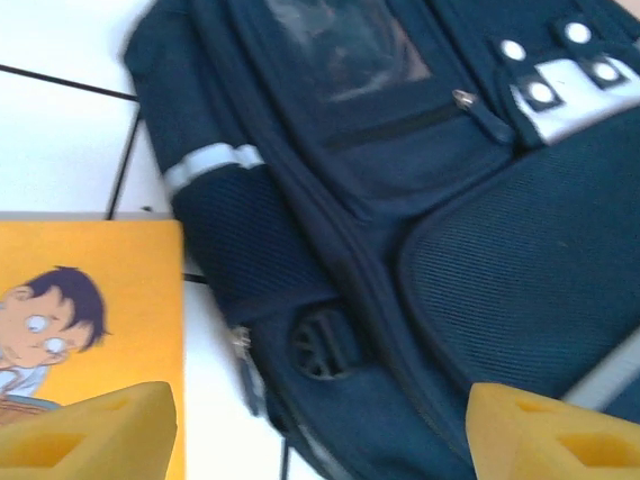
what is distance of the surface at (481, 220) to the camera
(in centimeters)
22.0 centimeters

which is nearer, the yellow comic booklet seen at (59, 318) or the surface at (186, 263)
the yellow comic booklet seen at (59, 318)

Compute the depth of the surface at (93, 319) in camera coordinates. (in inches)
7.2 inches

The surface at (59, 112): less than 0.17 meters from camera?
no

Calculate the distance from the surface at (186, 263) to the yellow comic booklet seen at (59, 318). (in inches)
2.4 inches

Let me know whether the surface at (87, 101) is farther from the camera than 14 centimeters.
yes

